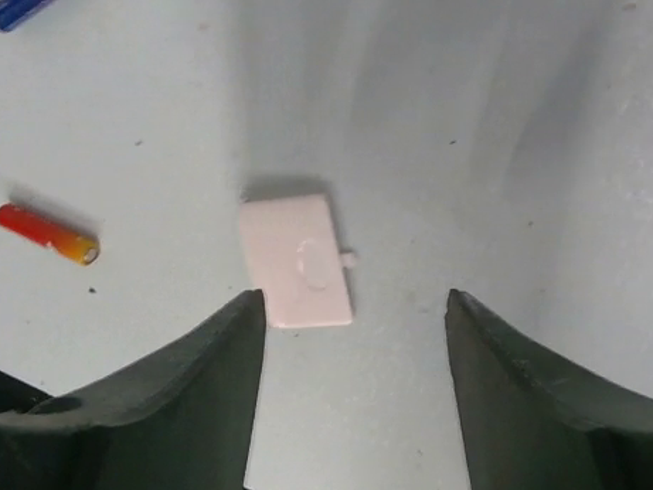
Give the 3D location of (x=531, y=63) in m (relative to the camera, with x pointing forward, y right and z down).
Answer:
(0.142, 0.054, -0.048)

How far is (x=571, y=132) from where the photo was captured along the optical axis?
14.6 cm

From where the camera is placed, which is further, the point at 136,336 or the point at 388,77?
the point at 136,336

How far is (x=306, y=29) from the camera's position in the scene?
6.35 inches

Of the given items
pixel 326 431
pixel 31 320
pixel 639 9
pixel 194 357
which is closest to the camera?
pixel 194 357

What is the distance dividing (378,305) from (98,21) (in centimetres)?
13.4

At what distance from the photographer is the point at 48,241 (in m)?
0.23

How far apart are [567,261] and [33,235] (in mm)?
202

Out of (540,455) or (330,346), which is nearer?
(540,455)

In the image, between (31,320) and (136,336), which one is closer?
(136,336)

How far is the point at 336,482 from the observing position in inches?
9.53

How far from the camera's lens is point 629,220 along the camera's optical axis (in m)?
0.15

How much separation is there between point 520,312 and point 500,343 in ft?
0.26

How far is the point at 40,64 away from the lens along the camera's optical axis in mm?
203

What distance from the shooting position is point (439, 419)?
0.21m

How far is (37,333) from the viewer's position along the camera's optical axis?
0.27m

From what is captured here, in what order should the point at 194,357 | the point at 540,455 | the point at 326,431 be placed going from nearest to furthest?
1. the point at 540,455
2. the point at 194,357
3. the point at 326,431

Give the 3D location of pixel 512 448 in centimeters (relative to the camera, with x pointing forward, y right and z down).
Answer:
(8.6, 2.9, 3.2)

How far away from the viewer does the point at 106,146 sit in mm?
208

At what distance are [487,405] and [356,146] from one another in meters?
0.09

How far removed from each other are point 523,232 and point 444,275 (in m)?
0.03

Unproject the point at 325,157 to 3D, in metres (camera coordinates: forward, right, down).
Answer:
(0.177, 0.000, -0.028)

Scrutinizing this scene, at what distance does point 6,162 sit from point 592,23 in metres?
0.22
